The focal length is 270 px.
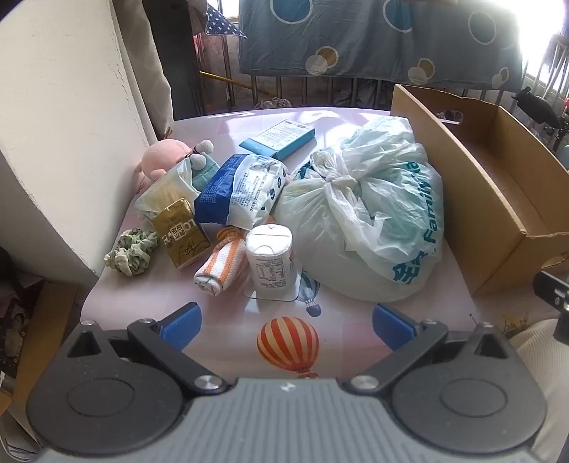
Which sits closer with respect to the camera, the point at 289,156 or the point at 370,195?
the point at 370,195

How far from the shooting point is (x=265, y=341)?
0.241 metres

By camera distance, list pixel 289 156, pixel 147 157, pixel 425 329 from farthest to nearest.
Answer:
1. pixel 289 156
2. pixel 147 157
3. pixel 425 329

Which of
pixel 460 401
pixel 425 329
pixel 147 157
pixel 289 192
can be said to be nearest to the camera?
pixel 460 401

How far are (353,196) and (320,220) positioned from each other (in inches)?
1.67

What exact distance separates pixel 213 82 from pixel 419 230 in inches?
61.63

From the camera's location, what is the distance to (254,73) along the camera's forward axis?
1.271 meters

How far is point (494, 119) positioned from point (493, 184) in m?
0.404

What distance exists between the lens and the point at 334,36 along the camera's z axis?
42.48 inches

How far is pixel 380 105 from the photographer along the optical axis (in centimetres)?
143.1

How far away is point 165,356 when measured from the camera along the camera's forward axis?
0.228ft

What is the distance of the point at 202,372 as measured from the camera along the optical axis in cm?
6.4

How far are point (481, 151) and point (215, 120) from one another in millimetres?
612

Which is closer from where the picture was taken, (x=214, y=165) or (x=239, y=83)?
(x=214, y=165)

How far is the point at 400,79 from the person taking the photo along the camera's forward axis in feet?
3.997

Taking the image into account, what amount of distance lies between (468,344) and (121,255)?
0.339 meters

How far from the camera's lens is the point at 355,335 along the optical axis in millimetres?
244

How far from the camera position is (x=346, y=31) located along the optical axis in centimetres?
104.7

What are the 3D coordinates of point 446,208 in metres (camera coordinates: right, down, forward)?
(0.212, -0.043, 0.308)

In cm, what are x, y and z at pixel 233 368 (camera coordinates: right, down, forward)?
(-5.2, 12.1, 23.0)

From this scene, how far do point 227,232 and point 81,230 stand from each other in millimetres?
233

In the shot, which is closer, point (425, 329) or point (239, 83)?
point (425, 329)

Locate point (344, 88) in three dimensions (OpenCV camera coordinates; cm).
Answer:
(34.2, -91.6, 139.0)
